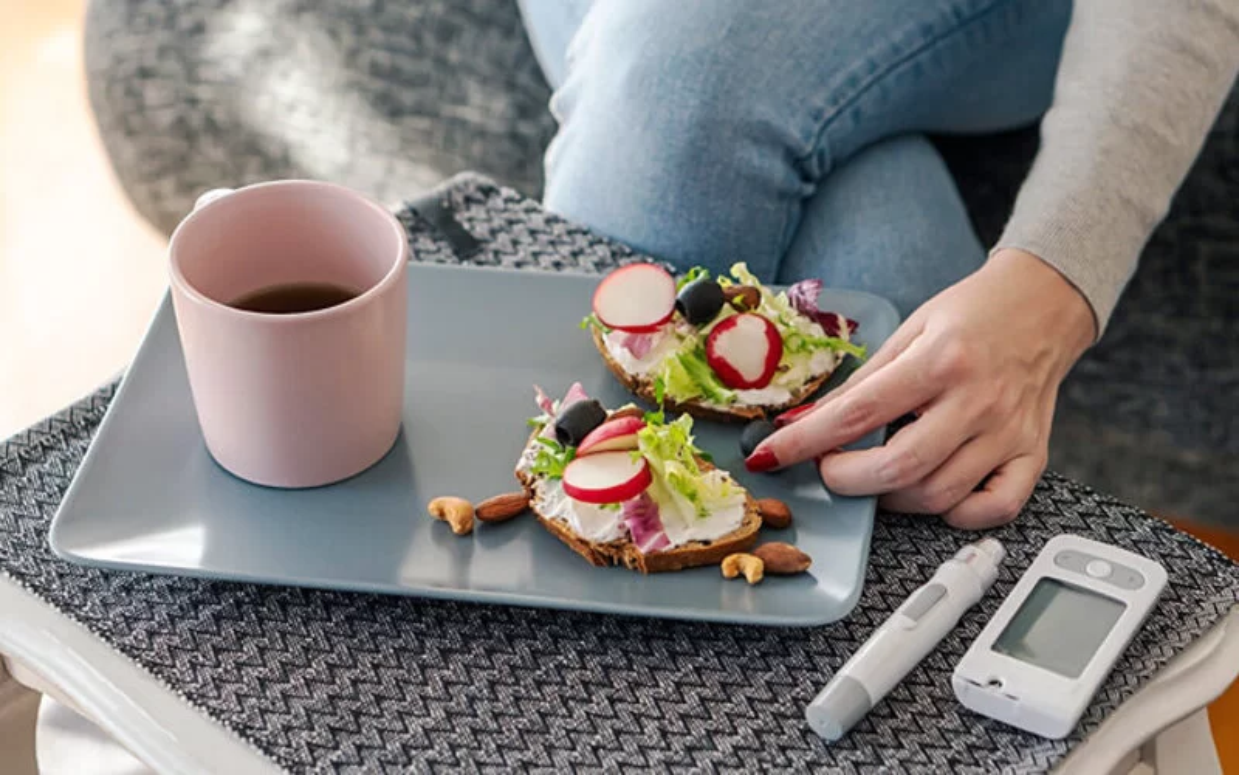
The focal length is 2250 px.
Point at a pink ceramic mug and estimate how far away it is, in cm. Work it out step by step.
Location: (293, 357)
Endpoints: (274, 183), (312, 484)
Apparent span = √((312 − 274)² + (484 − 183)²) = 303 px
True span ≈ 11.5 cm
Depth = focal length × true span / apparent span = 2250 × 11.5 / 303 = 85.4 cm
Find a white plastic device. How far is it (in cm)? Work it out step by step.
Location: (1058, 634)
Endpoints: (985, 715), (1131, 552)
Apparent span = √((1131 − 985)² + (715 − 552)²) = 219 px
True span ≈ 8.1 cm
Depth = focal length × true span / apparent span = 2250 × 8.1 / 219 = 83.2 cm
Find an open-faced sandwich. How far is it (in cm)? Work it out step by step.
Location: (716, 341)
Endpoints: (583, 323), (861, 357)
Apparent span = √((861 − 583)² + (357 − 323)²) = 280 px
True span ≈ 11.5 cm
Depth = focal length × true span / apparent span = 2250 × 11.5 / 280 = 92.4 cm
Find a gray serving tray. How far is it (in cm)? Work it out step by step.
Location: (435, 458)
Endpoints: (82, 470), (869, 501)
Apparent span = √((869 − 82)² + (501 − 470)²) = 788 px
True span ≈ 30.4 cm
Depth = focal length × true span / apparent span = 2250 × 30.4 / 788 = 86.8 cm
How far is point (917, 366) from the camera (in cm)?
90.5
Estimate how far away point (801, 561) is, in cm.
84.1
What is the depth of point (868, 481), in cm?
87.6
